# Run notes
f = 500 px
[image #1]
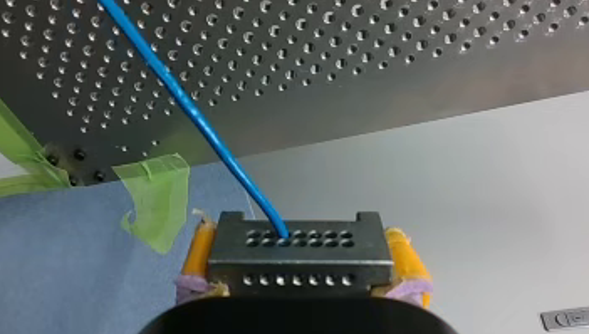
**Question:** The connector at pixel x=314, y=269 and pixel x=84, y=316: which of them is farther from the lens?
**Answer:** Pixel x=84, y=316

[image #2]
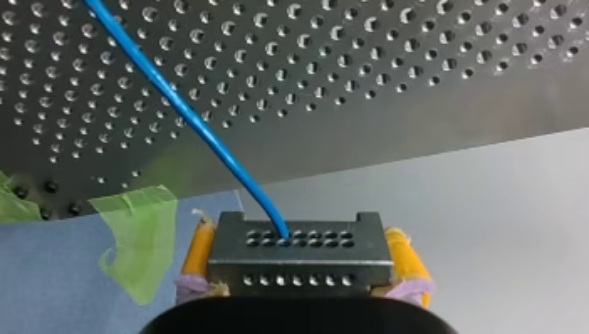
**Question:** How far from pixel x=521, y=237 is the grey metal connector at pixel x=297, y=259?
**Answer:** 58.6 cm

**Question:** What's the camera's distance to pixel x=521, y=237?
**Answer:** 62.2 cm

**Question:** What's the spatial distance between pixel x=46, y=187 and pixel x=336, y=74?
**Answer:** 25.2 cm

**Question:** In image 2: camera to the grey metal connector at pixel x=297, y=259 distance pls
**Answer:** 11.0 cm

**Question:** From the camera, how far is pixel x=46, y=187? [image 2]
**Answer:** 40.5 cm

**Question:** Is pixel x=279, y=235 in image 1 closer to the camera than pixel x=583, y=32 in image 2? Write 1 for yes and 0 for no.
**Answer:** 1

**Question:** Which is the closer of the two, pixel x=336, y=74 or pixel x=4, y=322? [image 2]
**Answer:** Pixel x=336, y=74

